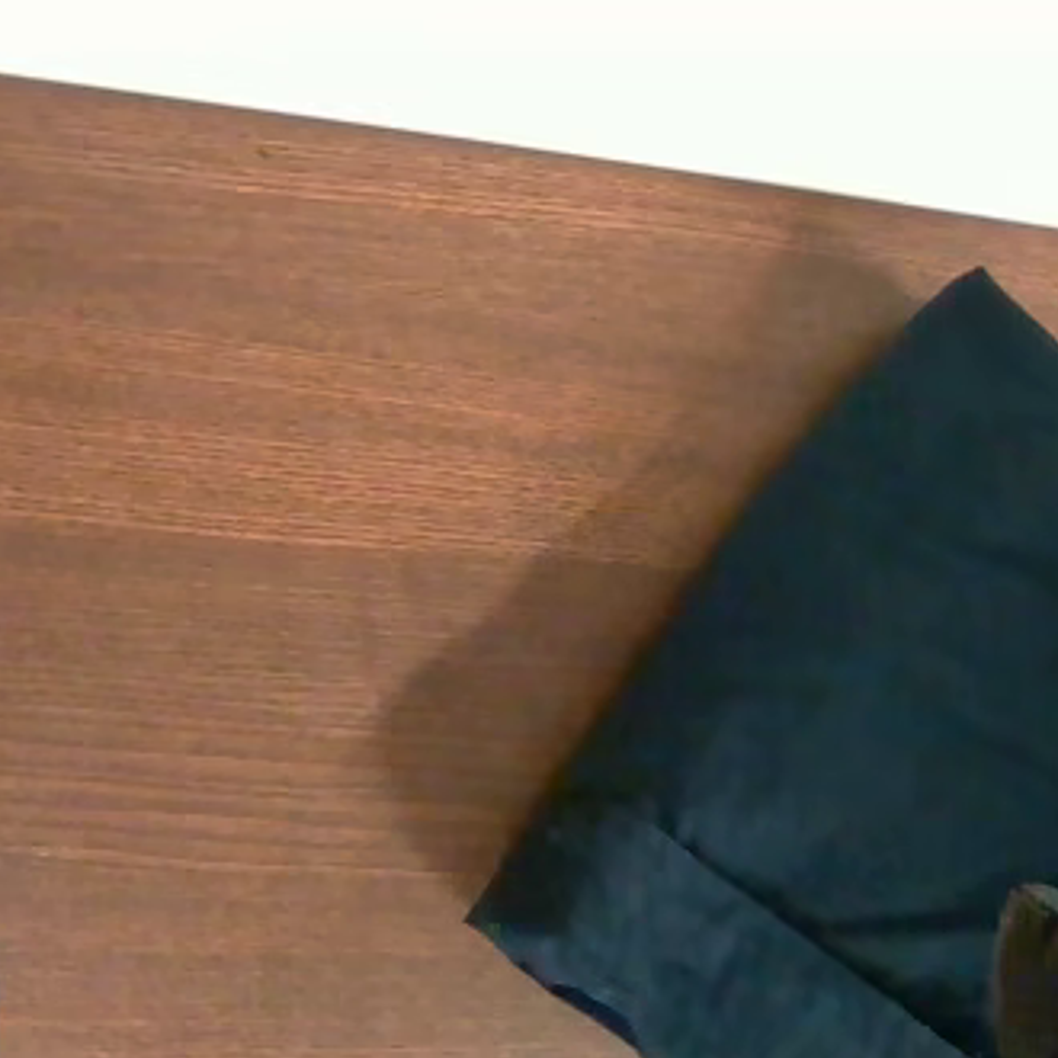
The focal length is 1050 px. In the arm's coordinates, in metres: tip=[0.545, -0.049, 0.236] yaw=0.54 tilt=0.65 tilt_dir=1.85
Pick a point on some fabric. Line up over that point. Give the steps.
Fabric: pixel (995, 684)
Where the gripper would land: (342, 810)
Error right in the image ~ 0.221 m
Error up in the image ~ 0.045 m
Image right, in the arm's axes = (cos(yaw), sin(yaw)) = (cos(0.54), sin(0.54)) = (0.858, 0.514)
Image up, in the arm's axes = (-sin(yaw), cos(yaw)) = (-0.514, 0.858)
Move = error right * image right + error up * image up = 0.221 * (0.858, 0.514) + 0.045 * (-0.514, 0.858) = (0.166, 0.152) m
Target = tip + move = (0.545, -0.049) + (0.166, 0.152) = (0.711, 0.103) m
Distance to move = sqrt(0.166**2 + 0.152**2) = 0.225 m
Already lined up (within 0.02 m)? 0.225 >= 0.02, so no
